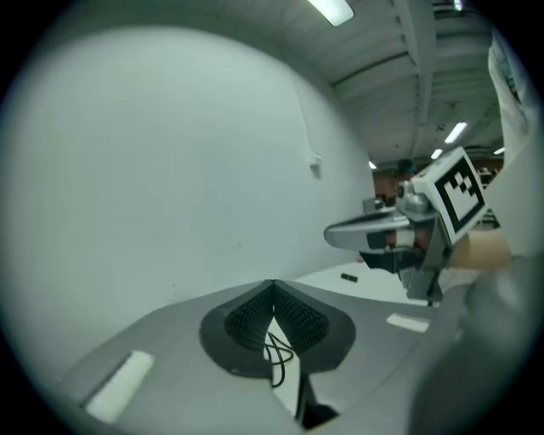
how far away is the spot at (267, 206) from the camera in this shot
0.511 metres
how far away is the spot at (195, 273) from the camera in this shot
0.353 metres
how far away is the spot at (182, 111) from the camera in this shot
0.302 metres
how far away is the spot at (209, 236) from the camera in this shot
0.383 metres
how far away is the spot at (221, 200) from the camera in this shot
0.405 metres
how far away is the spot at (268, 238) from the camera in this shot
0.513 metres
